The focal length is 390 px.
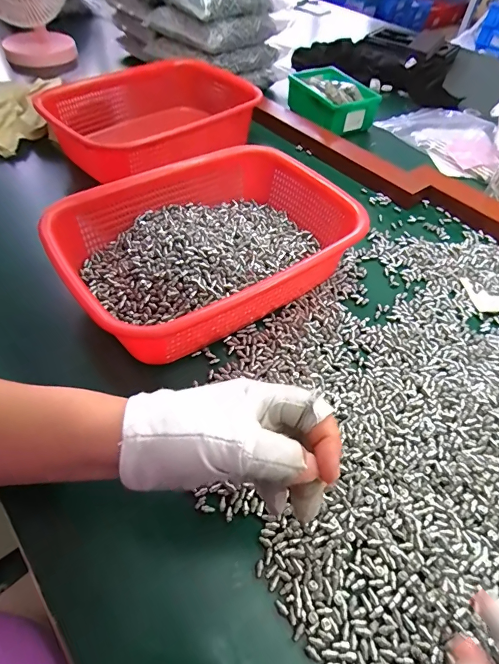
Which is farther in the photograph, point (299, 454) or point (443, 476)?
point (443, 476)

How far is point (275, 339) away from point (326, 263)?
0.086m

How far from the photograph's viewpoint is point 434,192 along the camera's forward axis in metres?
0.530

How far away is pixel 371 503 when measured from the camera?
0.280 m

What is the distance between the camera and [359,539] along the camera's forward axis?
10.53 inches

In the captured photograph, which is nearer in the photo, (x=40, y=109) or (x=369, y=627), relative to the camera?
(x=369, y=627)

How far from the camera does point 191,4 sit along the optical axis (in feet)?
2.037

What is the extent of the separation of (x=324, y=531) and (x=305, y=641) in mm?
62

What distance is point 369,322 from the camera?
39.5 centimetres

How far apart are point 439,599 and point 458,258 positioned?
34.8 cm

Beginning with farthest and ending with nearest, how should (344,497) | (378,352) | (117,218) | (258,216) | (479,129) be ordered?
(479,129)
(258,216)
(117,218)
(378,352)
(344,497)

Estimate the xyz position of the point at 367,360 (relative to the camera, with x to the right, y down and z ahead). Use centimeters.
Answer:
(11.1, 2.6, 36.6)

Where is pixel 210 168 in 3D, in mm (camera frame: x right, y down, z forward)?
(-46, -190, 454)

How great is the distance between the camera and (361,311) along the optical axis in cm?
40.6

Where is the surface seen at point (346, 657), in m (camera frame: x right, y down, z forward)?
(0.057, 0.190, 0.229)

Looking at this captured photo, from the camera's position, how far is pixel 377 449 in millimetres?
305

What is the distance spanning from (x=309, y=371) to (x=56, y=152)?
20.05 inches

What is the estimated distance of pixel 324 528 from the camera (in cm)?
26.9

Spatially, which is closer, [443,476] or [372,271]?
[443,476]

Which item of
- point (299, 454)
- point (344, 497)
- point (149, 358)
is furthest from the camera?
point (149, 358)

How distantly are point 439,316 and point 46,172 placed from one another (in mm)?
587

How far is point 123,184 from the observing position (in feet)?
1.330

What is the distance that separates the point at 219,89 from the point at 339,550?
0.754m
